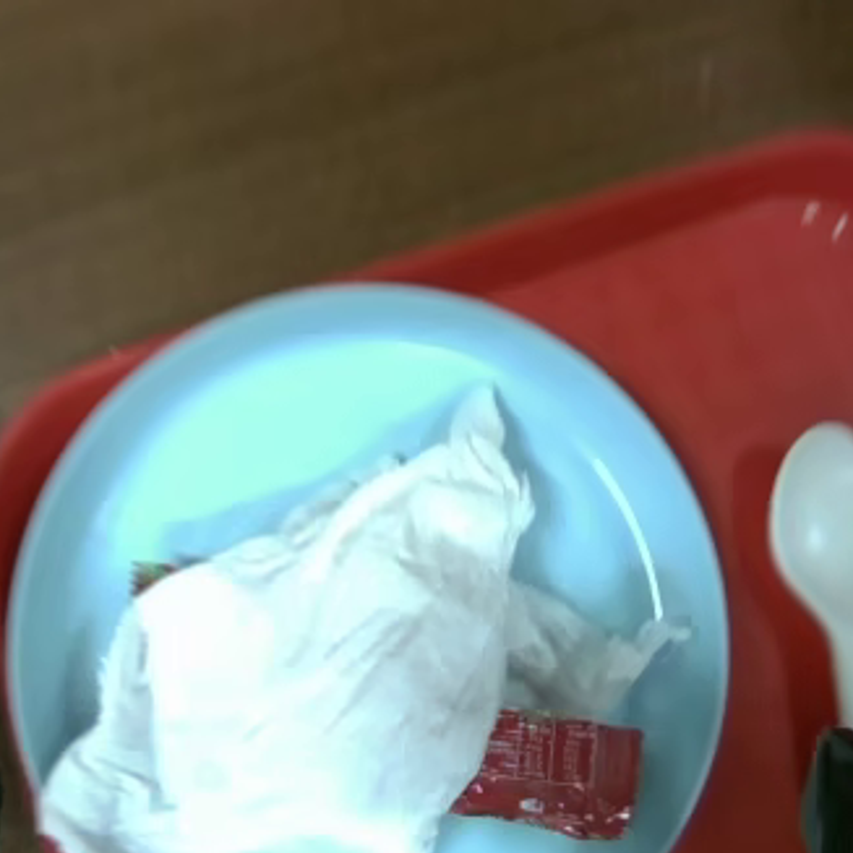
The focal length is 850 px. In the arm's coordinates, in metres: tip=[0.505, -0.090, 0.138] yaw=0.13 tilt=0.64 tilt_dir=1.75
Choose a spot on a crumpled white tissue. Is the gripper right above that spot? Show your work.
Crumpled white tissue: pixel (298, 679)
Spot straight below the gripper: (410, 693)
Offset right in the image ≈ -0.028 m
Offset up in the image ≈ 0.003 m
Image right, in the arm's axes = (cos(yaw), sin(yaw)) = (cos(0.13), sin(0.13)) = (0.992, 0.130)
Image up, in the arm's axes = (-sin(yaw), cos(yaw)) = (-0.130, 0.992)
Move = offset right × image right + offset up × image up = -0.028 × (0.992, 0.130) + 0.003 × (-0.130, 0.992) = (-0.028, -0.001) m
Target = tip + move = (0.505, -0.090) + (-0.028, -0.001) = (0.477, -0.091) m
Distance to move = √((-0.028)² + (-0.001)²) = 0.028 m
Lined up (within 0.02 m)? 0.028 ≥ 0.02, so no
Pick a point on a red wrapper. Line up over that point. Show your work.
Red wrapper: pixel (556, 776)
Spot straight below the gripper: (410, 693)
Offset right in the image ≈ 0.035 m
Offset up in the image ≈ -0.019 m
Image right, in the arm's axes = (cos(yaw), sin(yaw)) = (cos(0.13), sin(0.13)) = (0.992, 0.130)
Image up, in the arm's axes = (-sin(yaw), cos(yaw)) = (-0.130, 0.992)
Move = offset right × image right + offset up × image up = 0.035 × (0.992, 0.130) + (-0.019) × (-0.130, 0.992) = (0.037, -0.014) m
Target = tip + move = (0.505, -0.090) + (0.037, -0.014) = (0.542, -0.104) m
Distance to move = √(0.037² + (-0.014)²) = 0.040 m
Lined up to begin with (within 0.02 m)? 0.040 ≥ 0.02, so no
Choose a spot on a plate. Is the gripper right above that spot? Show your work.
Plate: pixel (348, 418)
Spot straight below the gripper: (410, 693)
Offset right in the image ≈ -0.018 m
Offset up in the image ≈ 0.073 m
Image right, in the arm's axes = (cos(yaw), sin(yaw)) = (cos(0.13), sin(0.13)) = (0.992, 0.130)
Image up, in the arm's axes = (-sin(yaw), cos(yaw)) = (-0.130, 0.992)
Move = offset right × image right + offset up × image up = -0.018 × (0.992, 0.130) + 0.073 × (-0.130, 0.992) = (-0.027, 0.070) m
Target = tip + move = (0.505, -0.090) + (-0.027, 0.070) = (0.478, -0.020) m
Distance to move = √((-0.027)² + 0.070²) = 0.075 m
Lined up (within 0.02 m)? 0.075 ≥ 0.02, so no
